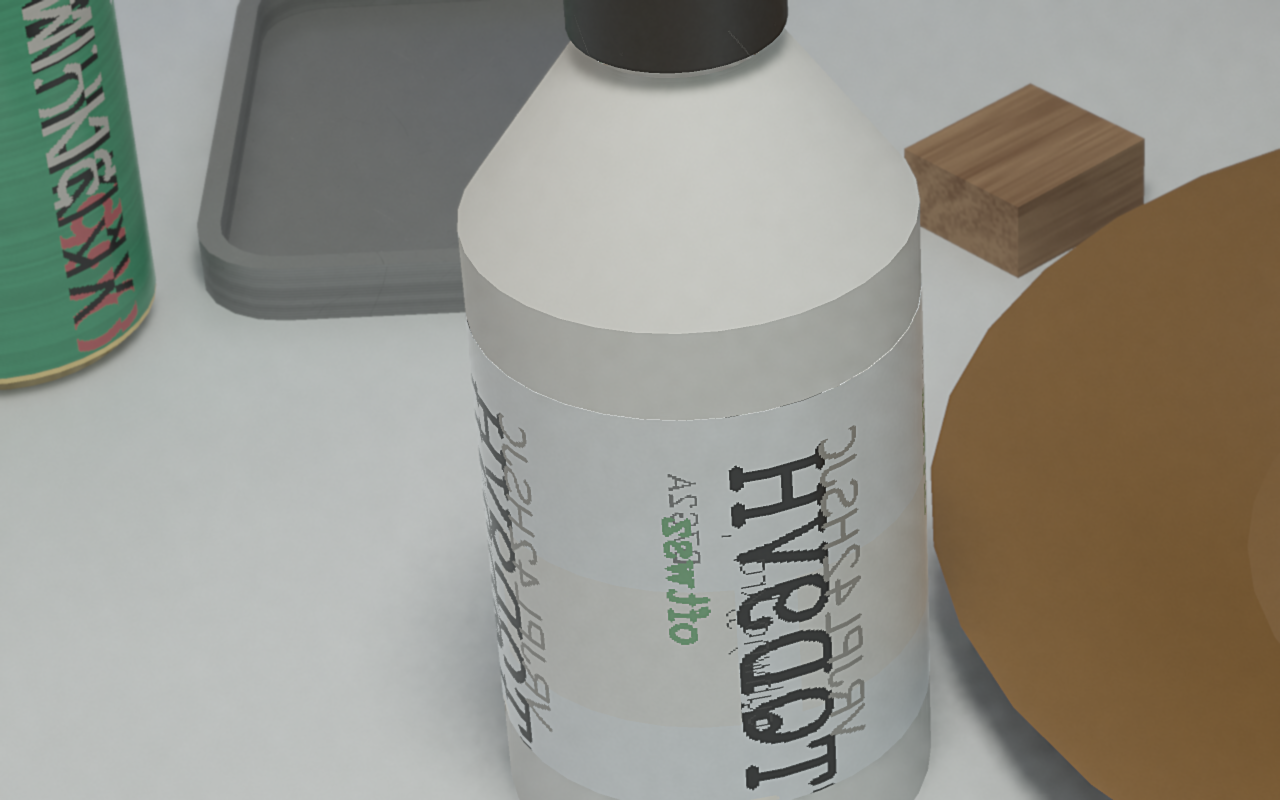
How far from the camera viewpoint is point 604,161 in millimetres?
521

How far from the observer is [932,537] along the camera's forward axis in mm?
641

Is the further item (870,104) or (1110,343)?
(870,104)

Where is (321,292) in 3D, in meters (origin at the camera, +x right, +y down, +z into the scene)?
(-0.057, -0.019, 0.701)

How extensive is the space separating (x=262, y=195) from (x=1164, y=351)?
0.178 meters

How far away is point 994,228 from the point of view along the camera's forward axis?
70.1cm

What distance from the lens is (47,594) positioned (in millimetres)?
642

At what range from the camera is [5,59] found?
65.2 centimetres

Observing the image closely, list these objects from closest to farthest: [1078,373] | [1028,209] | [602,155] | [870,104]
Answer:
[602,155]
[1078,373]
[1028,209]
[870,104]

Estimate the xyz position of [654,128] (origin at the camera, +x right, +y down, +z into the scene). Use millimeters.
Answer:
(2, -36, 519)

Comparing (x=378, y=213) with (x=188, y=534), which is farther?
(x=378, y=213)

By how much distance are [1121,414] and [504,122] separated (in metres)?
0.159

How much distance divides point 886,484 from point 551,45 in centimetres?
24.7

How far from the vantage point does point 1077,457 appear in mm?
635

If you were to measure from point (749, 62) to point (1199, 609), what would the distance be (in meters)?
0.137

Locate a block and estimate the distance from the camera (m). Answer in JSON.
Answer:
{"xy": [1026, 178], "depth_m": 0.701}

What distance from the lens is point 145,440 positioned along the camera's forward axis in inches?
26.63

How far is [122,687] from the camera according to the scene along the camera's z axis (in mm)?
620
